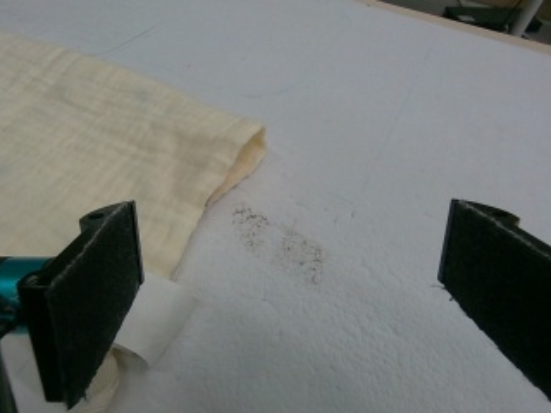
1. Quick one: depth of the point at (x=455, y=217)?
Close to 9.5 centimetres.
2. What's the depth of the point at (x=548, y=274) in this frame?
Maybe 7.0 centimetres.
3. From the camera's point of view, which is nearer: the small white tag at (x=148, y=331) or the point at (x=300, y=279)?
That's the small white tag at (x=148, y=331).
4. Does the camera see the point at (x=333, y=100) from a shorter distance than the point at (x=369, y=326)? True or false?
False.
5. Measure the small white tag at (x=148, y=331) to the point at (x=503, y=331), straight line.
About 11.3 centimetres apart.
